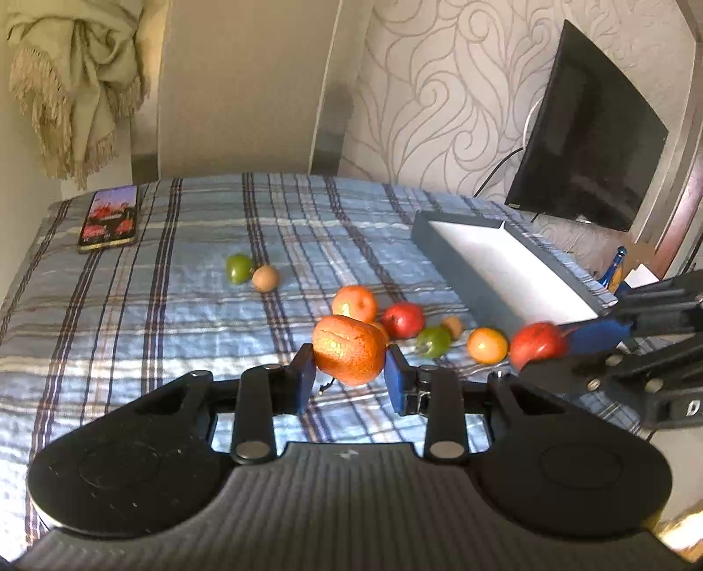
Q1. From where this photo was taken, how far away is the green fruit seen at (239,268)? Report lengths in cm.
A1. 29.1 cm.

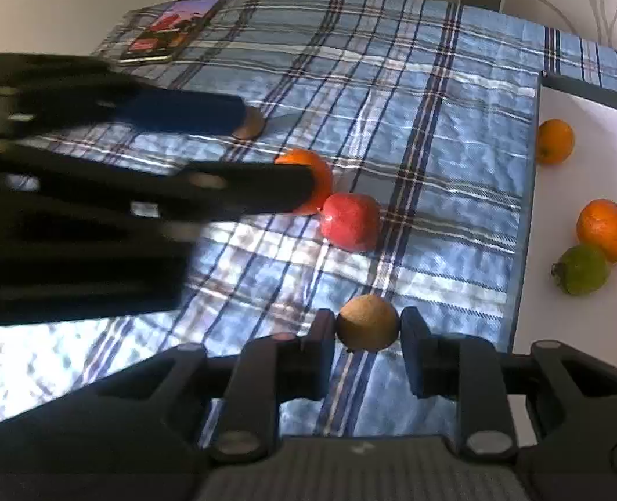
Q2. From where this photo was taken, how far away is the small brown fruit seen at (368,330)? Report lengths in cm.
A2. 13.3 cm.

